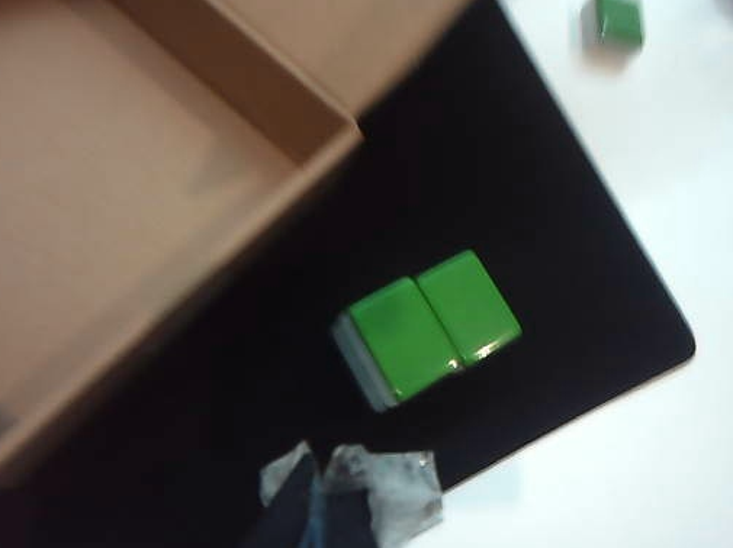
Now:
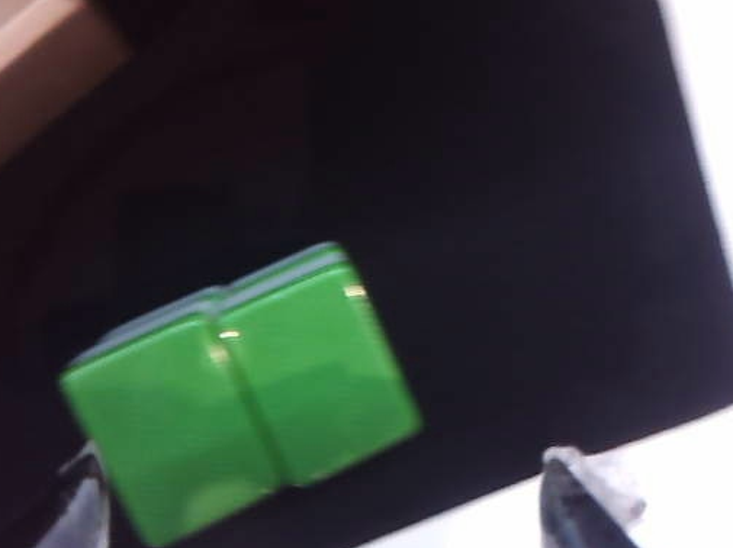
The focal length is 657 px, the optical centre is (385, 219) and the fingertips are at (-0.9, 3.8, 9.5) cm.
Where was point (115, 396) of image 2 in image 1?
[375, 316]
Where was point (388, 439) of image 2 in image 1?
[508, 336]
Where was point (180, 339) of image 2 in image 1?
[403, 291]
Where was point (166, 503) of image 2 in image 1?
[404, 368]
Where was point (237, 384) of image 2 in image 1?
[431, 312]
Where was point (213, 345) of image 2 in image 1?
[419, 293]
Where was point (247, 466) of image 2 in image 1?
[442, 350]
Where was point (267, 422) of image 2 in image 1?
[449, 328]
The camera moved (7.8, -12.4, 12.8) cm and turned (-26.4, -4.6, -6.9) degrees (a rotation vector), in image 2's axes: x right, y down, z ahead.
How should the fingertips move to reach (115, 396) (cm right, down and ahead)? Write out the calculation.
In image 1: (375, 316)
Lens distortion: small
Without the rotation = (375, 316) rotated by (26.4, 4.6, 6.9) degrees = (436, 7)
Shift in y = 7 - 396 = -389 px
Pixels from centre = 7 - 219 = -212 px
Depth = (focal length × move down - pixels from centre × move ahead) / shift = (657 × (-12.4) - (-212) × 12.8) / (-389) = (-8146.8 - (-2713.6)) / (-389) = -5433.2 / (-389) = 14.0 cm
Right of the camera = (x - centre x) × depth / focal length = (115 - 385) × 14.0 / 657 = -5.8 cm
Down from the camera = (y - centre y) × depth / focal length = (396 - 219) × 14.0 / 657 = 3.8 cm
From the fingertips = (right, down, depth) - fingertips = (-5.8, 3.8, 14.0) - (-0.9, 3.8, 9.5) = (-4.9, 0.0, 4.5) cm
Would the fingertips close on that exact spot? no
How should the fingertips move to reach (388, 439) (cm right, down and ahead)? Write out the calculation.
In image 1: (508, 336)
Lens distortion: small
Without the rotation = (508, 336) rotated by (26.4, 4.6, 6.9) degrees = (571, 45)
Shift in y = 45 - 439 = -394 px
Pixels from centre = 45 - 219 = -174 px
Depth = (focal length × move down - pixels from centre × move ahead) / shift = (657 × (-12.4) - (-174) × 12.8) / (-394) = (-8146.8 - (-2227.2)) / (-394) = -5919.6 / (-394) = 15.0 cm
Right of the camera = (x - centre x) × depth / focal length = (388 - 385) × 15.0 / 657 = 0.1 cm
Down from the camera = (y - centre y) × depth / focal length = (439 - 219) × 15.0 / 657 = 5.0 cm
From the fingertips = (right, down, depth) - fingertips = (0.1, 5.0, 15.0) - (-0.9, 3.8, 9.5) = (1.0, 1.2, 5.5) cm
Would the fingertips close on that exact spot? no
